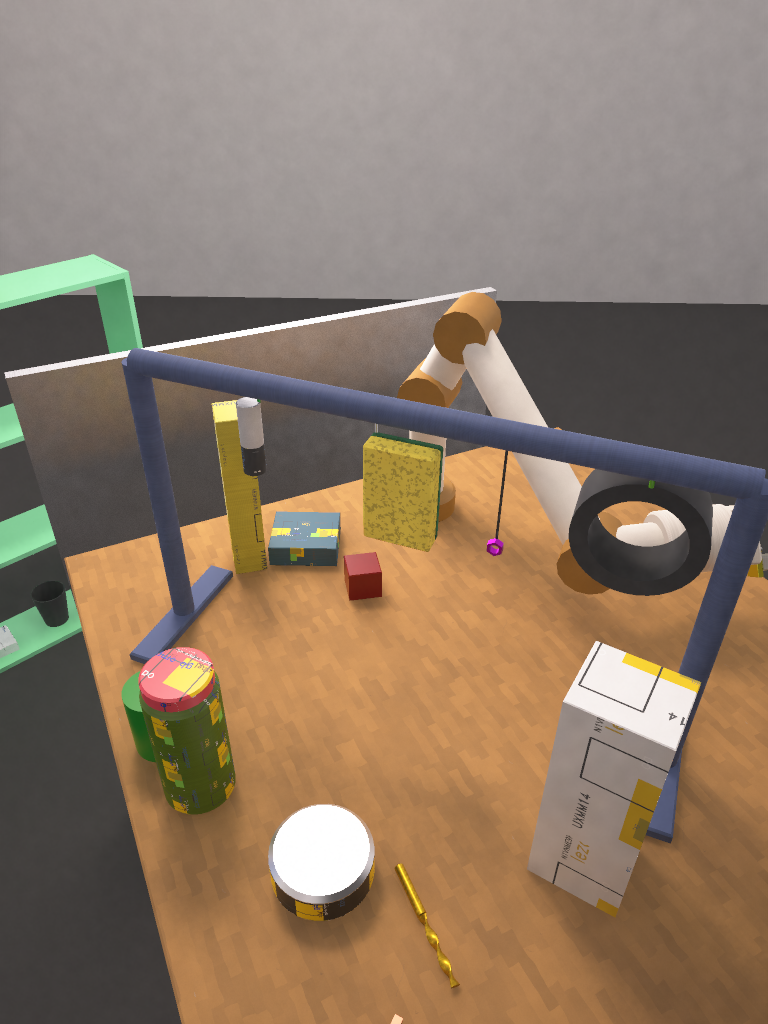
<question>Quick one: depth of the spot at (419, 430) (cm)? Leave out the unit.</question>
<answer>60.5</answer>
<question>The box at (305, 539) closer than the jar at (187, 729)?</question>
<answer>no</answer>
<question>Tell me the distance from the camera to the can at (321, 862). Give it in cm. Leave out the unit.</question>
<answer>60.4</answer>
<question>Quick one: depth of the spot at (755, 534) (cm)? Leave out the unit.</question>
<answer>54.6</answer>
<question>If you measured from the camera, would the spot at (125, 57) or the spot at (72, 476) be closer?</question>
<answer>spot at (72, 476)</answer>
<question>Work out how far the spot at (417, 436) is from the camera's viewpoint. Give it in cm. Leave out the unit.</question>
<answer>96.7</answer>
